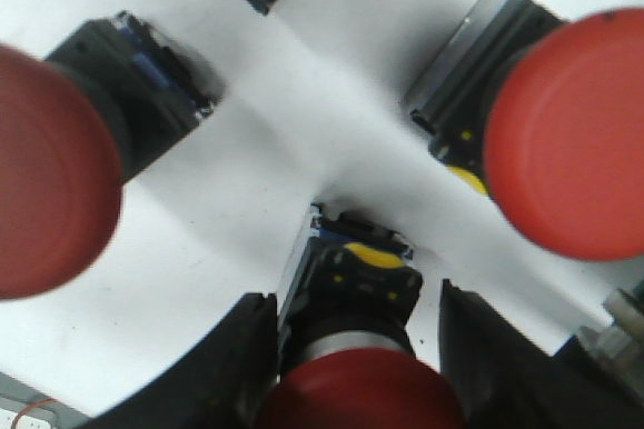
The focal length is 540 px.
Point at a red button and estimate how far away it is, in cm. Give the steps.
Location: (598, 142)
Endpoints: (598, 15), (598, 259)
Apparent span = 259 − 15 = 244 px
True span ≈ 3.7 cm
Distance from the camera = focal length × true span ÷ apparent span = 540 × 3.7 ÷ 244 = 8.2 cm
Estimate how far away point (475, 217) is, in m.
0.164
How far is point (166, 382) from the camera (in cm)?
8.1
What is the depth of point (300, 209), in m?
0.160
